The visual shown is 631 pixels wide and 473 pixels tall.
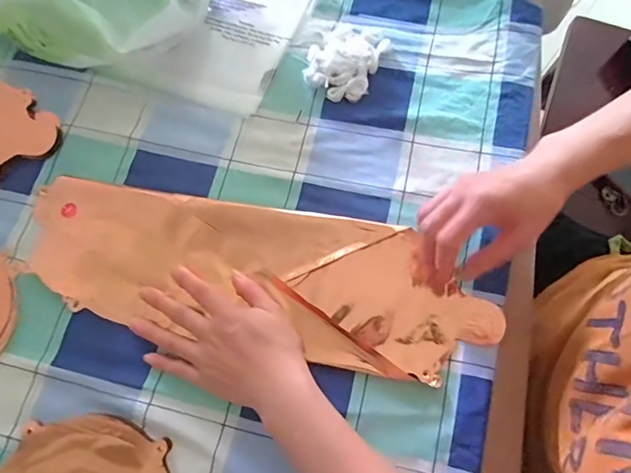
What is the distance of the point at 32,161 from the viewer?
1.443ft

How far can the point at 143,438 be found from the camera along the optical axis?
1.173 feet

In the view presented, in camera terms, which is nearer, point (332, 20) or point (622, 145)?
point (622, 145)

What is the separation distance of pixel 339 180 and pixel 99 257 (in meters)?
0.24

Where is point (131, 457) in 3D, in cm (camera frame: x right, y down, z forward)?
(-15.2, 18.2, 35.2)

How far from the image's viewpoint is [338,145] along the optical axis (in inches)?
17.32

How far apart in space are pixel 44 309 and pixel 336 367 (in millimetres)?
272

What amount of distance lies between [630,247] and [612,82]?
427 millimetres

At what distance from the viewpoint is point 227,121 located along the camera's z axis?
45.0 centimetres

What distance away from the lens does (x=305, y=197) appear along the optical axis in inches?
16.61

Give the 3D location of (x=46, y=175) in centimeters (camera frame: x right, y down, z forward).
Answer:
(-27.3, -6.2, 43.3)

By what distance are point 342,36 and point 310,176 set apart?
0.521 ft

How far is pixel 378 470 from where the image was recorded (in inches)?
12.57

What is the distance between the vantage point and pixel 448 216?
0.34 meters

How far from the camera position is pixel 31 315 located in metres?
0.39

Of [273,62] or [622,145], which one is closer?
[622,145]

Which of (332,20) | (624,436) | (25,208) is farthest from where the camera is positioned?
(332,20)

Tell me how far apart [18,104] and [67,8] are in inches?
5.18

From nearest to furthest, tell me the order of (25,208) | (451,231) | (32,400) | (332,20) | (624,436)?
(624,436)
(451,231)
(32,400)
(25,208)
(332,20)

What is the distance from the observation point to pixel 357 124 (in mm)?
444

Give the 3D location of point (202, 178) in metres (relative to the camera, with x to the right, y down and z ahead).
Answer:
(-0.114, -0.059, 0.432)

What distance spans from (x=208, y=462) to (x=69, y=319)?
0.18m
